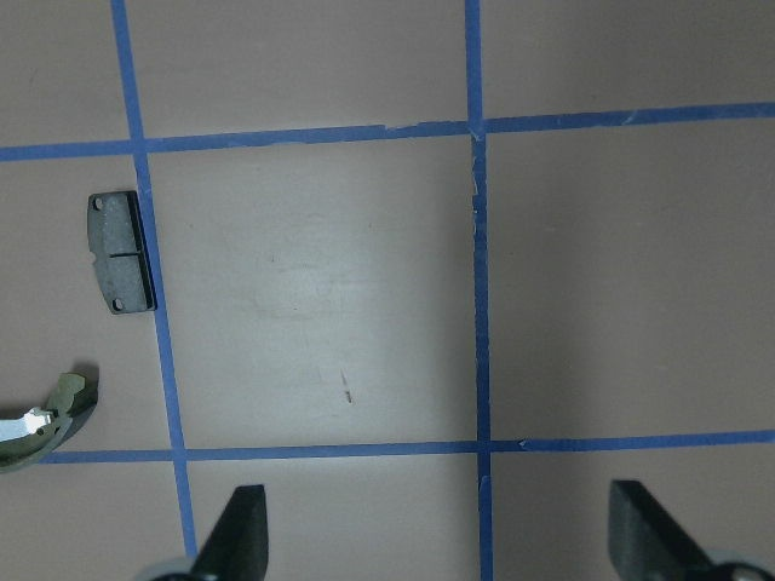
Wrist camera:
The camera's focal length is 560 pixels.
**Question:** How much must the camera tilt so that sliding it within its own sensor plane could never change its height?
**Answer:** 12°

